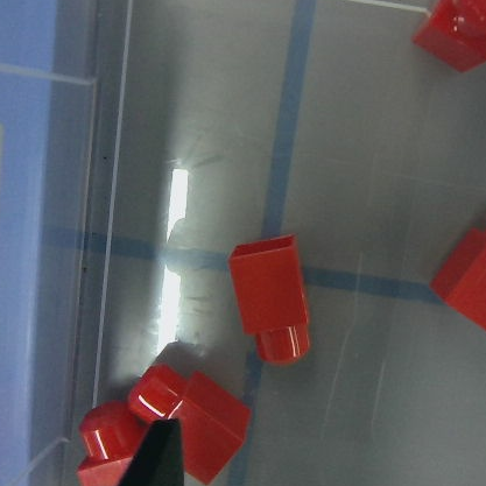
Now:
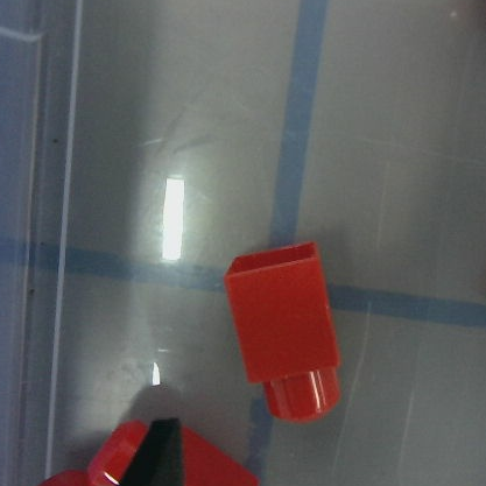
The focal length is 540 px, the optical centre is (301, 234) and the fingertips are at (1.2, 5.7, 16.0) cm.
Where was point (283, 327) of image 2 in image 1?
[269, 295]
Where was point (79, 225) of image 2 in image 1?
[122, 220]
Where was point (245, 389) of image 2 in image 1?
[242, 344]
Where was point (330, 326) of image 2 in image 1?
[302, 295]
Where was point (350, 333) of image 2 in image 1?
[321, 302]
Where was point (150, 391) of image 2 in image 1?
[172, 344]
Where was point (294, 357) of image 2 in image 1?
[276, 316]
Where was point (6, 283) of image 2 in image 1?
[67, 262]
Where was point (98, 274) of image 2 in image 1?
[135, 256]
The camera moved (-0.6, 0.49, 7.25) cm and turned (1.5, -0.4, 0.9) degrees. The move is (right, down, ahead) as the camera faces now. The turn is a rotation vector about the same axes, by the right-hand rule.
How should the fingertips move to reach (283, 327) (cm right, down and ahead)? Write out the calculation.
Same point in image 1: (269, 295)
Lens distortion: small
With the camera's turn undone = (269, 295) rotated by (-1.5, 0.4, -0.9) degrees = (274, 310)
Parallax in y = 310 − 327 = -17 px
Pixels from centre = 310 − 234 = 76 px
Depth = (focal length × move down − pixels from centre × move ahead) / parallax = (540 × 0.49 − 76 × 7.25) / (-17) = (264.6 − 551) / (-17) = -286.4 / (-17) = 16.8 cm
Right of the camera = (x − centre x) × depth / focal length = (283 − 301) × 16.8 / 540 = -0.6 cm
Down from the camera = (y − centre y) × depth / focal length = (327 − 234) × 16.8 / 540 = 2.9 cm
From the fingertips = (right, down, depth) − fingertips = (-0.6, 2.9, 16.8) − (1.2, 5.7, 16.0) = (-1.8, -2.8, 0.8) cm
Would closing now pinch that exact spot? no
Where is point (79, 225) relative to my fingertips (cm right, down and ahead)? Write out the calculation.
Same point in image 1: (122, 220)
Lens distortion: small
With the camera's turn undone = (122, 220) rotated by (-1.5, 0.4, -0.9) degrees = (126, 237)
Parallax in x = 126 − 79 = 47 px
Pixels from centre = 126 − 301 = -175 px
Depth = (focal length × move right − pixels from centre × move ahead) / parallax = (540 × (-0.6) − (-175) × 7.25) / 47 = (-324 − (-1268.75)) / 47 = 944.75 / 47 = 20.1 cm
Right of the camera = (x − centre x) × depth / focal length = (79 − 301) × 20.1 / 540 = -8.3 cm
Down from the camera = (y − centre y) × depth / focal length = (225 − 234) × 20.1 / 540 = -0.3 cm
From the fingertips = (right, down, depth) − fingertips = (-8.3, -0.3, 20.1) − (1.2, 5.7, 16.0) = (-9.5, -6.0, 4.1) cm
Would closing now pinch that exact spot? no
